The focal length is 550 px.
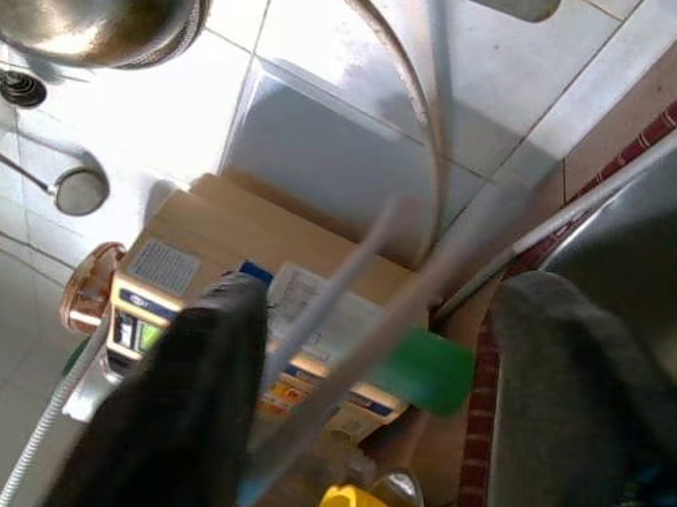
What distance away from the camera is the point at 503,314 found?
0.098 m

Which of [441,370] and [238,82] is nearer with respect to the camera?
[441,370]

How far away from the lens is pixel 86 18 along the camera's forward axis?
36.6cm

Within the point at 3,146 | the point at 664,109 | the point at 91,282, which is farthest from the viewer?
the point at 3,146

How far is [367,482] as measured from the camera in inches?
19.41

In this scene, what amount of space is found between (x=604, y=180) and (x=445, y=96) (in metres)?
0.144

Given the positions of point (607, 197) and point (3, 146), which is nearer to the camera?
point (607, 197)

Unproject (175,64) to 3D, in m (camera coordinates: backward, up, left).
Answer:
(-0.507, 0.176, 0.151)

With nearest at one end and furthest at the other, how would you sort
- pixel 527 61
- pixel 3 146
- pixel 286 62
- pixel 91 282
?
pixel 527 61
pixel 286 62
pixel 91 282
pixel 3 146

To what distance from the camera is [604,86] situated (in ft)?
1.309

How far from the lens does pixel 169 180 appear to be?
2.032 ft

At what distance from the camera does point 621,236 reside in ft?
1.226

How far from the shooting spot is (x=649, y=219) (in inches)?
14.04

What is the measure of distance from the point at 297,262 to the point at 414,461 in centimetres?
19.9

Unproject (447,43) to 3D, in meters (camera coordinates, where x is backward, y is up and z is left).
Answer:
(-0.415, 0.159, -0.082)

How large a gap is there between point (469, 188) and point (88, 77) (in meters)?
0.394

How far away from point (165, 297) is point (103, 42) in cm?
19.3

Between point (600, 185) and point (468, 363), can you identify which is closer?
point (600, 185)

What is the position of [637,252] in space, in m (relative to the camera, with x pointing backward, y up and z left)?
(-0.378, 0.000, -0.209)

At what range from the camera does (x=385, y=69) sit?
44.4cm

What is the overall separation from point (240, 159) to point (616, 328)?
517 mm

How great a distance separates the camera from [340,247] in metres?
0.536

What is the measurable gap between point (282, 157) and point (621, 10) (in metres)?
0.309
